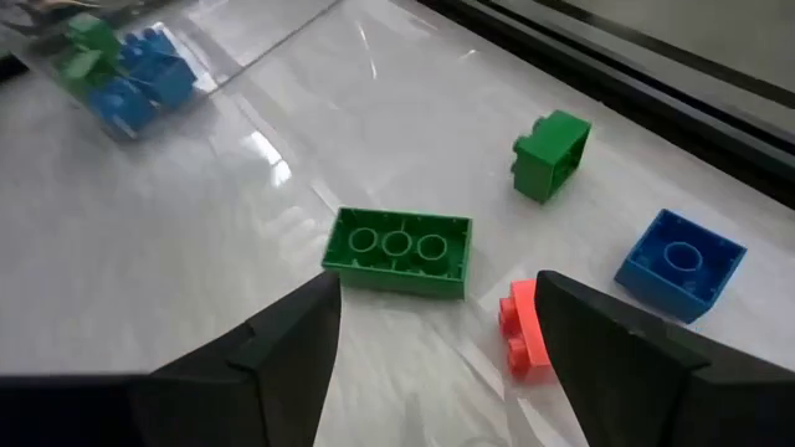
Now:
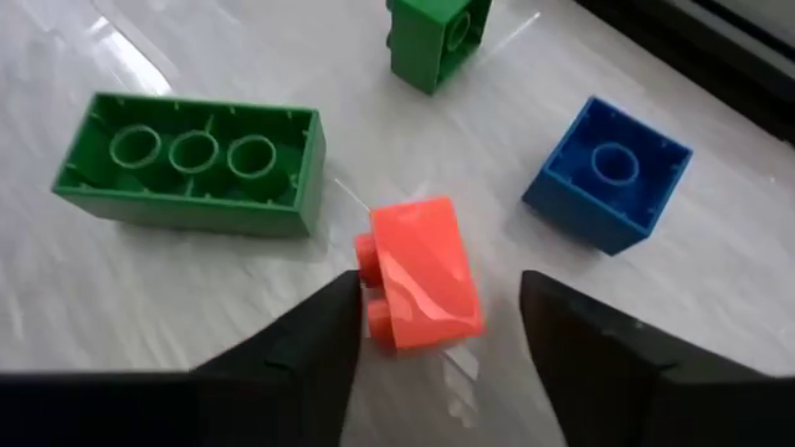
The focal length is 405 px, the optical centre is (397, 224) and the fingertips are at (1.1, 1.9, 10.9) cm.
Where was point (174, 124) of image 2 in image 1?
[383, 226]
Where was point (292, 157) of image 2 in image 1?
[456, 247]
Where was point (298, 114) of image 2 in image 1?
[460, 221]
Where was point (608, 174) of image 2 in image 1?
[677, 264]
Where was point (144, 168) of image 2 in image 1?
[367, 252]
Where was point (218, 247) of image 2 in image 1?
[403, 303]
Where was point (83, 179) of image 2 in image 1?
[336, 258]
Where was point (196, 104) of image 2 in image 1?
[397, 214]
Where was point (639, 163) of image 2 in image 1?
[702, 256]
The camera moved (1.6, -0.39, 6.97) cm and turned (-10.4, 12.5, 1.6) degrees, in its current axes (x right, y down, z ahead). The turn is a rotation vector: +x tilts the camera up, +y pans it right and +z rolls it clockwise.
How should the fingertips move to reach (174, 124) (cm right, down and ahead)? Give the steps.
Match in image 1: (383, 226)
Lens distortion: small
Corrected for the turn = (383, 226) rotated by (10.4, -12.5, -1.6) degrees = (290, 152)
Parallax in x = 290 − 174 = 116 px
Pixels from centre = 290 − 397 = -107 px
Depth = (focal length × move right − pixels from centre × move ahead) ÷ parallax = (405 × 1.6 − (-107) × 6.97) ÷ 116 = (648 − (-745.79)) ÷ 116 = 1393.79 ÷ 116 = 12.0 cm
Right of the camera = (x − centre x) × depth ÷ focal length = (174 − 397) × 12.0 ÷ 405 = -6.6 cm
Down from the camera = (y − centre y) × depth ÷ focal length = (124 − 224) × 12.0 ÷ 405 = -3.0 cm
Offset = (right, down, depth) − fingertips = (-6.6, -3.0, 12.0) − (1.1, 1.9, 10.9) = (-7.7, -4.9, 1.1) cm
Would the fingertips close on that exact spot? no
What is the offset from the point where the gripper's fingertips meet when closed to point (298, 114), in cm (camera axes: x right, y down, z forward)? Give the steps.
Match in image 1: (460, 221)
Lens distortion: small
Corrected for the turn = (460, 221) rotated by (10.4, -12.5, -1.6) degrees = (370, 146)
Parallax in x = 370 − 298 = 72 px
Pixels from centre = 370 − 397 = -27 px
Depth = (focal length × move right − pixels from centre × move ahead) ÷ parallax = (405 × 1.6 − (-27) × 6.97) ÷ 72 = (648 − (-188.19)) ÷ 72 = 836.19 ÷ 72 = 11.6 cm
Right of the camera = (x − centre x) × depth ÷ focal length = (298 − 397) × 11.6 ÷ 405 = -2.8 cm
Down from the camera = (y − centre y) × depth ÷ focal length = (114 − 224) × 11.6 ÷ 405 = -3.2 cm
Offset = (right, down, depth) − fingertips = (-2.8, -3.2, 11.6) − (1.1, 1.9, 10.9) = (-3.9, -5.1, 0.7) cm
Would the fingertips close on that exact spot? no
